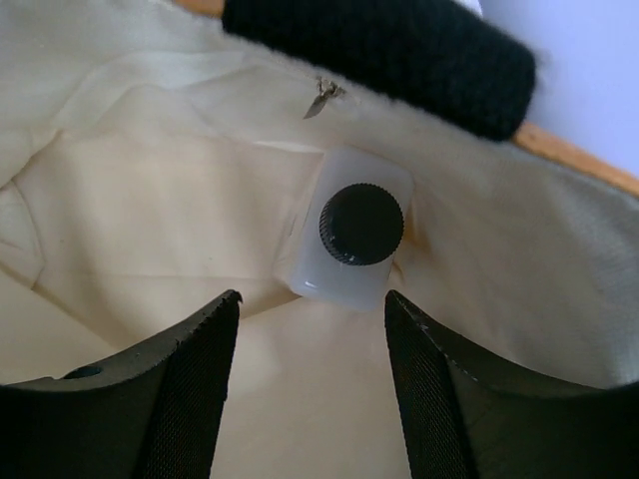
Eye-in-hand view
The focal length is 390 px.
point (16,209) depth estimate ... 0.283 meters
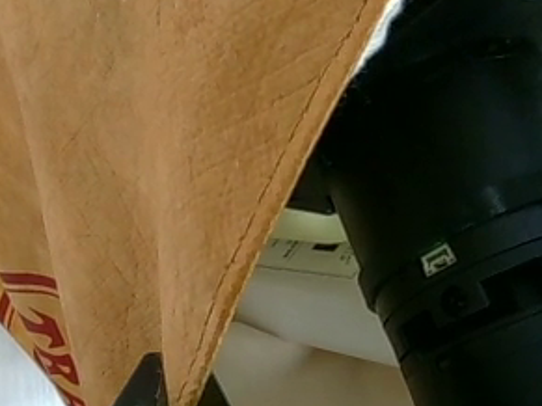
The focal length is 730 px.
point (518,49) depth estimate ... 0.162 meters
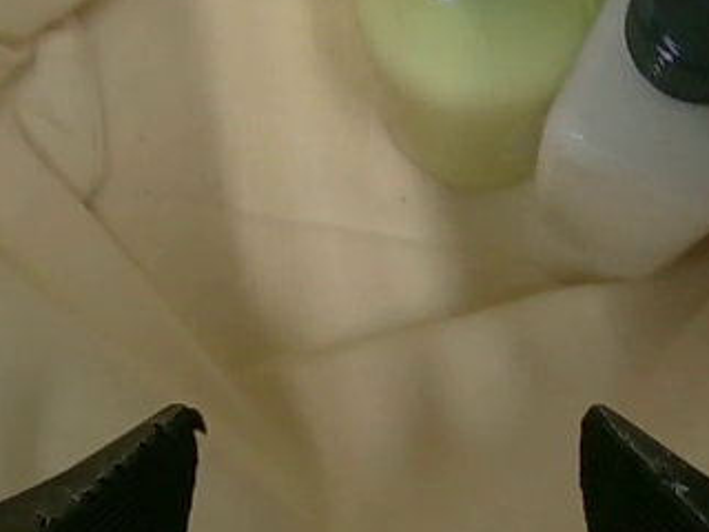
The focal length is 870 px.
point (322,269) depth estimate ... 0.350 meters
